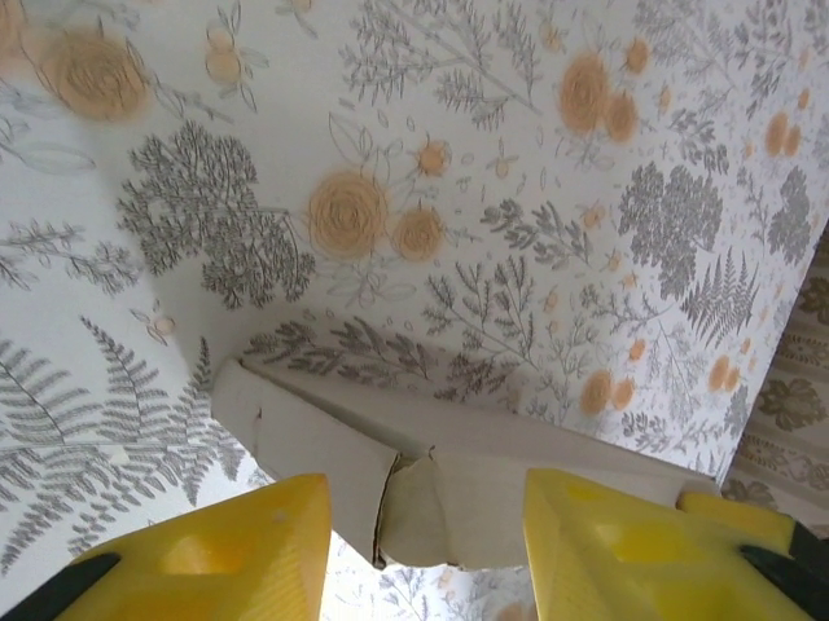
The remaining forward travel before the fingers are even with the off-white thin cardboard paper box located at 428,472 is 2 cm.
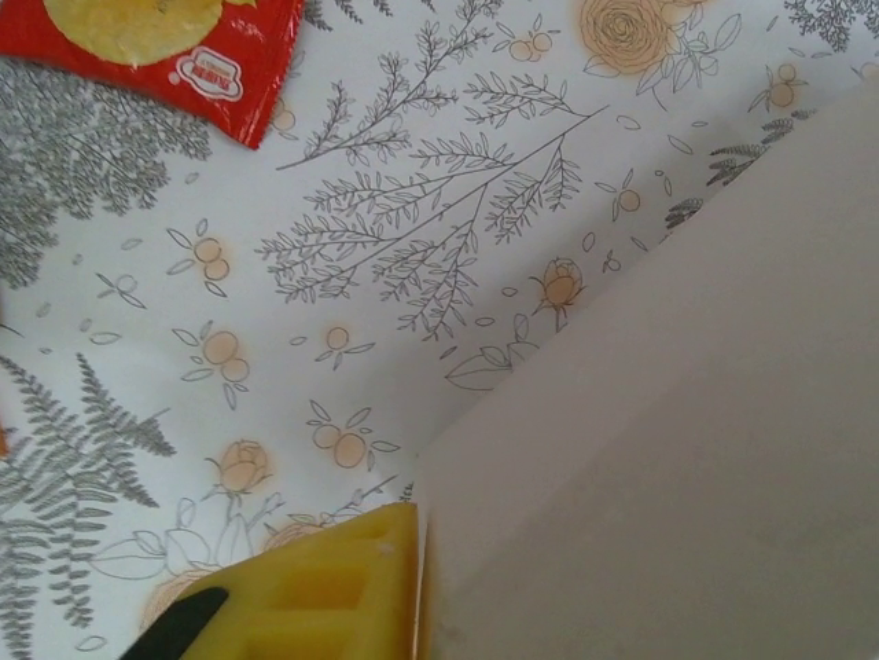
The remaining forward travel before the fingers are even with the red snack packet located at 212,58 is 15 cm.
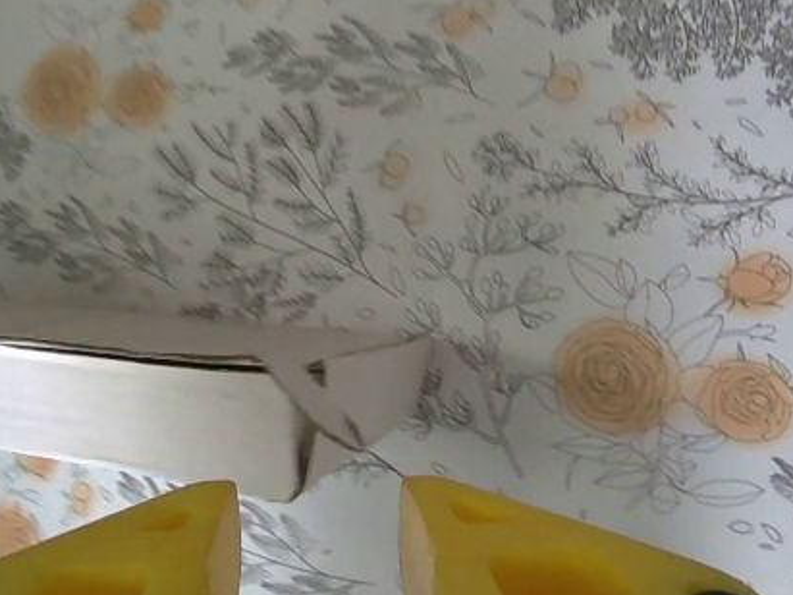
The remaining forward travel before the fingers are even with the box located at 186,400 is 6 cm.
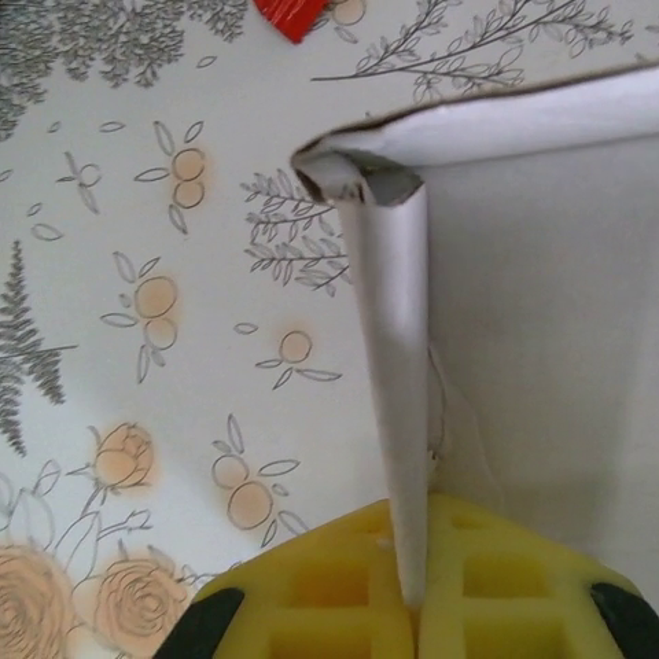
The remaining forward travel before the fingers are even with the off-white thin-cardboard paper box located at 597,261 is 4 cm.
